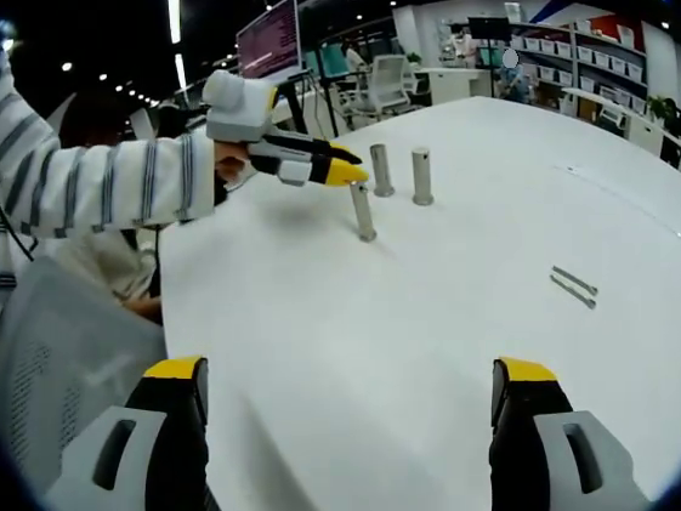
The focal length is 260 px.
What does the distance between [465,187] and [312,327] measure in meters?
0.25

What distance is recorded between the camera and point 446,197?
28.9cm

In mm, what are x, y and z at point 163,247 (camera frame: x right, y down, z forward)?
(-302, -12, 364)

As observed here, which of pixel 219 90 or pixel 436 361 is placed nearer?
pixel 436 361

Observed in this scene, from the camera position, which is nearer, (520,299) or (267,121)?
(520,299)

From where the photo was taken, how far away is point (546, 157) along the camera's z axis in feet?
1.07

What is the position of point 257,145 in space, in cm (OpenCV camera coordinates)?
(-8.4, -11.1, 23.3)

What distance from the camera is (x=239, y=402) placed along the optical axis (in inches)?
6.06

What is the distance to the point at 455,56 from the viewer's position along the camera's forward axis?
3068 millimetres

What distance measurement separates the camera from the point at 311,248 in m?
0.27

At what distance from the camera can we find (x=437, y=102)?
2.74 metres

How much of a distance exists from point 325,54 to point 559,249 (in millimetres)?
1922

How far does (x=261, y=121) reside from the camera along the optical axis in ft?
0.72

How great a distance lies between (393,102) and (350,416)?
2581mm

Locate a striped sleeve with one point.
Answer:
(86, 196)

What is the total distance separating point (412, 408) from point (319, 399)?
2.32 inches

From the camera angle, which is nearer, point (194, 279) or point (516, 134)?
point (194, 279)

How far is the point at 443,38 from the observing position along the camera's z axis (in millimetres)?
3414
